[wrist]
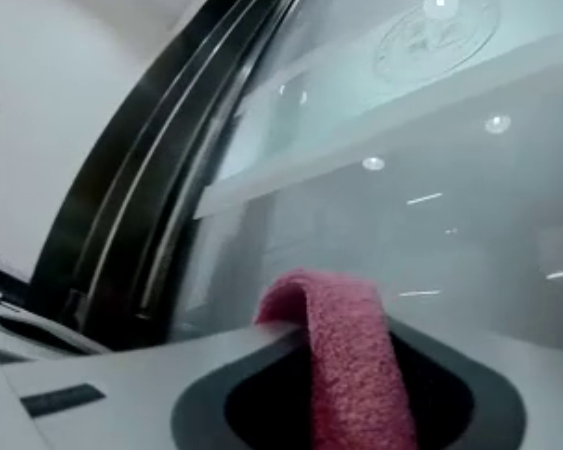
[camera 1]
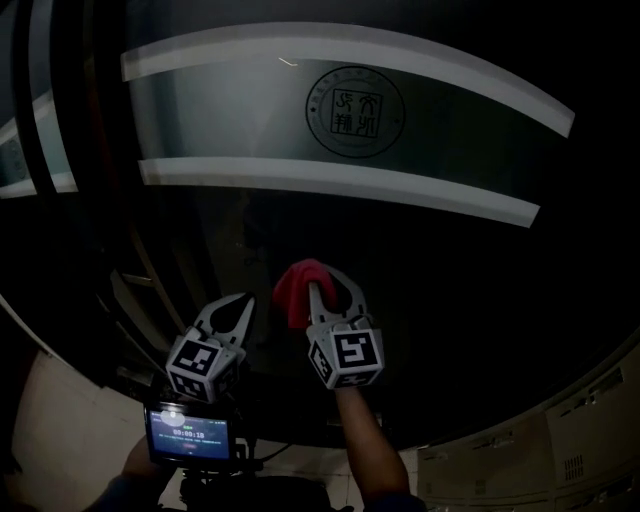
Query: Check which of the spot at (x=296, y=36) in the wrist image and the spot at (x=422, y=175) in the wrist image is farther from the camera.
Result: The spot at (x=296, y=36) in the wrist image.
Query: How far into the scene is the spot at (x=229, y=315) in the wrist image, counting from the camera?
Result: Approx. 246 mm.
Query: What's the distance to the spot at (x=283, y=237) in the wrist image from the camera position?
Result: Approx. 226 mm.
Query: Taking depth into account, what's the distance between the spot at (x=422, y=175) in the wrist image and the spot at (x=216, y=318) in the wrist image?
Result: Approx. 213 mm.
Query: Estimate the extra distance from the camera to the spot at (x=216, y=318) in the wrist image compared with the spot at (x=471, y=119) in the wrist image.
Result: Approx. 134 mm.
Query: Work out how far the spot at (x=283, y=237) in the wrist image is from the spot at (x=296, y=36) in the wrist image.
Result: Approx. 403 mm.
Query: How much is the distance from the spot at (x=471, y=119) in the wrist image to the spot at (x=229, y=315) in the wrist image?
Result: Approx. 235 mm.
